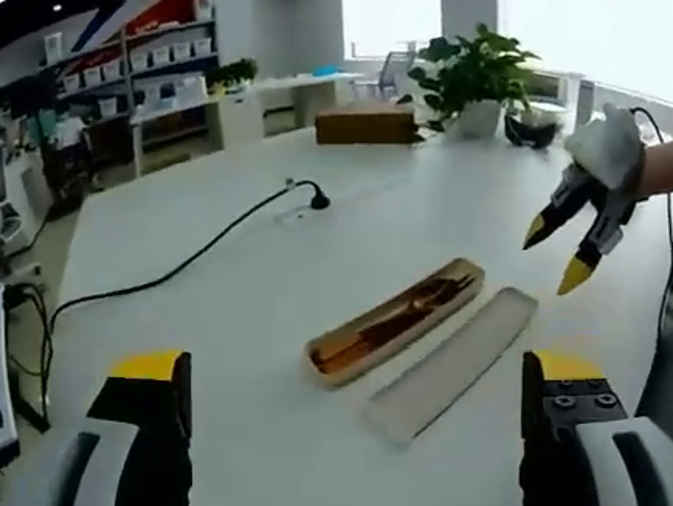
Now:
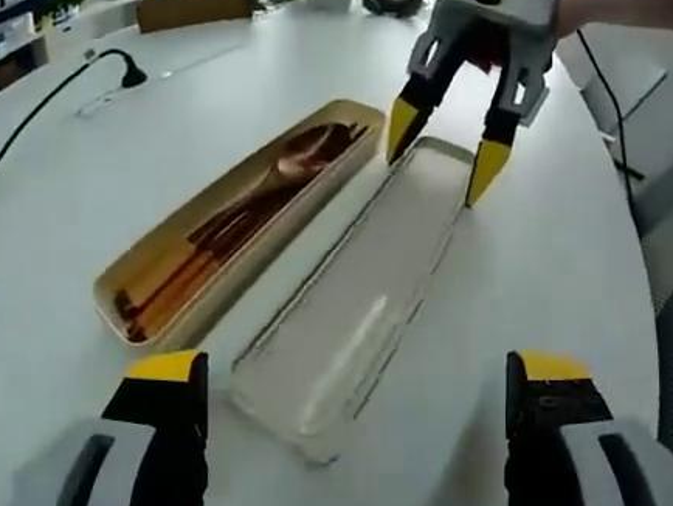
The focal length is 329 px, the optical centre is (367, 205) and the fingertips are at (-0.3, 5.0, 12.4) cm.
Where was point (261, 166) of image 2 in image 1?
[404, 300]
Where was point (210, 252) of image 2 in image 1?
[369, 341]
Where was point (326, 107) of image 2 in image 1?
[451, 264]
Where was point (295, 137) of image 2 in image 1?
[426, 285]
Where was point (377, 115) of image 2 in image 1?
[481, 272]
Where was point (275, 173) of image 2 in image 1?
[411, 306]
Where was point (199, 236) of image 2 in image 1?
[364, 332]
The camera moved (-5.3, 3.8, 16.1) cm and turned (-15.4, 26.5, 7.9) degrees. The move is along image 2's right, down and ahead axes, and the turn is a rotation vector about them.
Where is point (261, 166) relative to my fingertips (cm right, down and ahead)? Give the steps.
In image 1: (404, 300)
Lens distortion: too large to triangulate
Estimated depth: about 20.2 cm
Right of the camera: about -6.8 cm
Down from the camera: about -2.5 cm
Offset = (right, down, depth) - fingertips = (-6.8, -2.5, 20.2) - (-0.3, 5.0, 12.4) = (-6.5, -7.5, 7.8) cm
Would closing now pinch that exact spot? no
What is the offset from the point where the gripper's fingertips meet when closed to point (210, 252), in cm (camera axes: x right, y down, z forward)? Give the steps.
In image 1: (369, 341)
Lens distortion: too large to triangulate
Estimated depth: about 15.6 cm
Right of the camera: about -8.2 cm
Down from the camera: about 2.4 cm
Offset = (right, down, depth) - fingertips = (-8.2, 2.4, 15.6) - (-0.3, 5.0, 12.4) = (-7.9, -2.6, 3.2) cm
Would closing now pinch that exact spot? no
